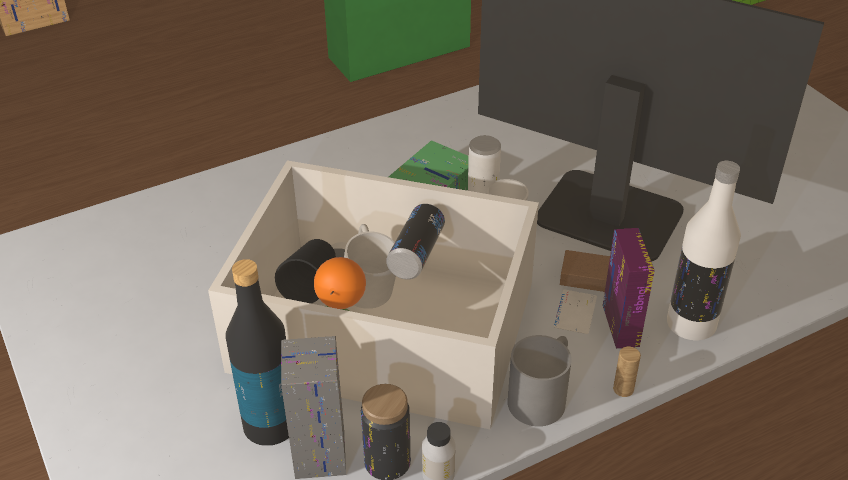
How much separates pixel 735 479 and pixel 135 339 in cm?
148.0

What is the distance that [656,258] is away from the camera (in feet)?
5.623

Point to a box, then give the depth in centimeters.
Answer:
[627, 287], 148.6 centimeters

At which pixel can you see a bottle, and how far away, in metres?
(256,359), 1.325 metres

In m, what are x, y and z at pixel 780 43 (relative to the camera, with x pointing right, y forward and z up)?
(0.495, 1.455, 0.273)

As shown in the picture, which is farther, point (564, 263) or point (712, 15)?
point (564, 263)

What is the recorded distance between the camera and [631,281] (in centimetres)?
147.9

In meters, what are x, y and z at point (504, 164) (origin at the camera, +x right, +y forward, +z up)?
(0.147, 1.910, 0.137)

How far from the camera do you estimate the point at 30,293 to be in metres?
1.668

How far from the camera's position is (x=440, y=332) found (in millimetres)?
1368

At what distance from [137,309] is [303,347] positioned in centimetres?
43.9

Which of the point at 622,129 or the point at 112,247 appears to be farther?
the point at 112,247

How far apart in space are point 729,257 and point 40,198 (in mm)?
2352

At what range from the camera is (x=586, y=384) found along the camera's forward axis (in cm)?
152.1

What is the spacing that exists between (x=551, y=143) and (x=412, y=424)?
703 millimetres

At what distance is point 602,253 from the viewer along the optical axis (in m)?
1.730

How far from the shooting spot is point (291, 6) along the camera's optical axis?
4.058m

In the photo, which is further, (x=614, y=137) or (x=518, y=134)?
(x=518, y=134)

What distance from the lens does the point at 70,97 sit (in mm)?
3602
